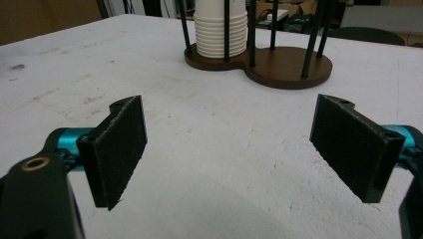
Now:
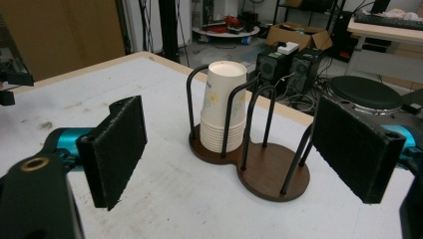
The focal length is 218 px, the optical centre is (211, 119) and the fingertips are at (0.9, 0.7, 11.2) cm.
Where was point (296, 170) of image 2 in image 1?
[314, 61]
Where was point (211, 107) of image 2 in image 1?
out of view
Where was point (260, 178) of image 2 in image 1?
[274, 70]
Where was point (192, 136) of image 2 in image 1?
[187, 51]
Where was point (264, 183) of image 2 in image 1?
[280, 73]
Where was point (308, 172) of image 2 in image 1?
[329, 60]
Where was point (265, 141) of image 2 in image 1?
[273, 46]
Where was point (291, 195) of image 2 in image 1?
[315, 77]
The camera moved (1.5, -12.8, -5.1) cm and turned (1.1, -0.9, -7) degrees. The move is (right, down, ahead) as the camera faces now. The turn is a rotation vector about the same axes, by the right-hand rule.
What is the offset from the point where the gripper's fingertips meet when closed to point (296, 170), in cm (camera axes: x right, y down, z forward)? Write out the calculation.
Same point in image 1: (314, 61)
Lens distortion: small
With the camera's turn undone = (314, 61) rotated by (-1.1, 0.9, 7) degrees = (324, 78)
Disparity in y = 78 - 170 = -92 px
Pixels from centre = 78 - 119 = -41 px
Depth = (focal length * move down - pixels from centre * move ahead) / disparity = (218 * (-12.8) - (-41) * (-5.1)) / (-92) = (-2790.4 - 209.1) / (-92) = -2999.5 / (-92) = 32.6 cm
Right of the camera: about 12.9 cm
Down from the camera: about 7.8 cm
Offset = (right, down, depth) - fingertips = (12.9, 7.8, 32.6) - (0.9, 0.7, 11.2) = (12.0, 7.1, 21.4) cm
Would the fingertips close on that exact spot? no
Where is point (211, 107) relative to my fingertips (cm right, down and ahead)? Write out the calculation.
Same point in image 1: out of view, so can't triangulate
Estimated depth: about 30.9 cm
Right of the camera = (x - centre x) * depth / focal length = (211 - 211) * 30.9 / 218 = 0.0 cm
Down from the camera = (y - centre y) * depth / focal length = (107 - 119) * 30.9 / 218 = -1.7 cm
Offset = (right, down, depth) - fingertips = (0.0, -1.7, 30.9) - (0.9, 0.7, 11.2) = (-0.9, -2.4, 19.7) cm
Would the fingertips close on that exact spot? no
